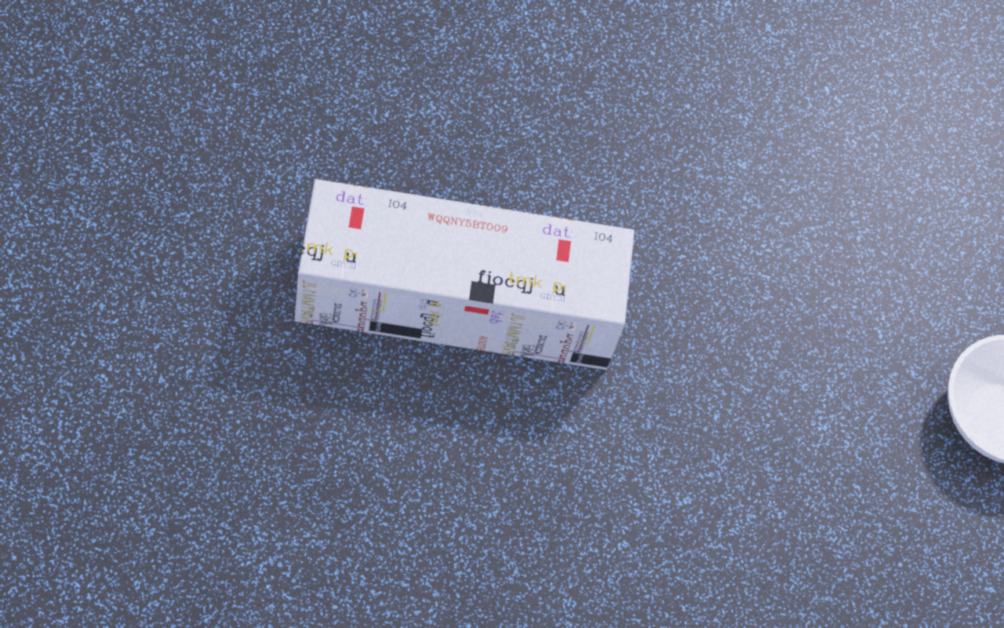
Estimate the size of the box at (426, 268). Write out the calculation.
Actual size ≈ 19.9 cm
Edge pixels: (302, 249), (625, 300)
Size in the image = √((625 − 302)² + (300 − 249)²) = 327 px
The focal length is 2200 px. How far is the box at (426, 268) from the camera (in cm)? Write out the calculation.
Depth = focal length × actual size ÷ size in the image = 2200 × 19.9 ÷ 327 = 133.9 cm
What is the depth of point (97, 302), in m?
1.380
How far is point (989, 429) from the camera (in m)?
1.410
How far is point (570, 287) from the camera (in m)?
1.343
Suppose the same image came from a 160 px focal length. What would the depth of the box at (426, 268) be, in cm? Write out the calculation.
Depth = focal length × actual size ÷ size in the image = 160 × 19.9 ÷ 327 = 9.7 cm
